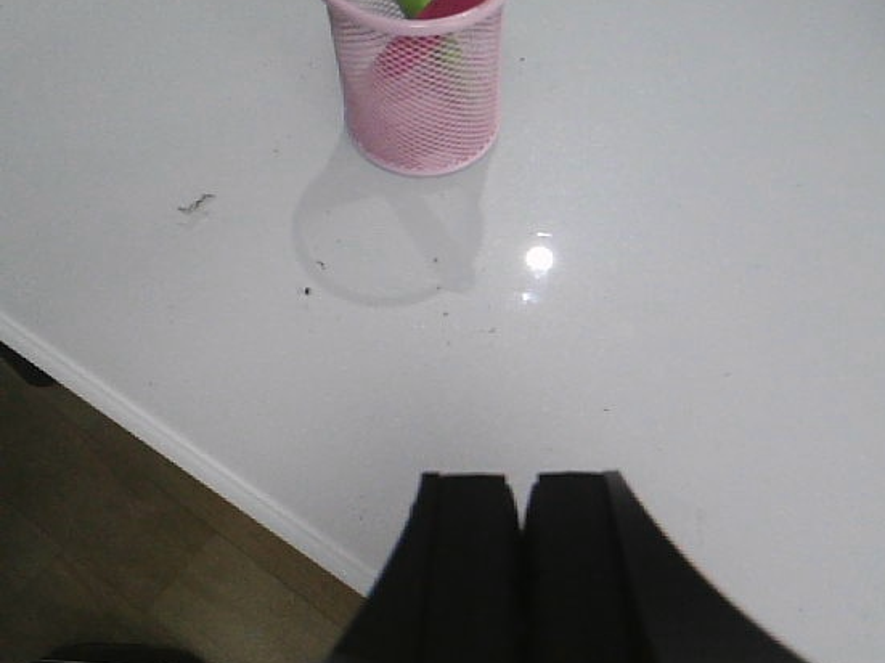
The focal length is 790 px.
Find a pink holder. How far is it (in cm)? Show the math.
Location: (420, 81)
Opposite edges: (338, 61), (498, 71)
Apparent size = sqrt((498 - 338)^2 + (71 - 61)^2) = 160 px
True size: about 7.3 cm
Distance from the camera = focal length * true size / apparent size = 790 * 7.3 / 160 = 36.0 cm
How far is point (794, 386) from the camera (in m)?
0.363
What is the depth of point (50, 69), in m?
0.425
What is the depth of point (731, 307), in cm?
38.0
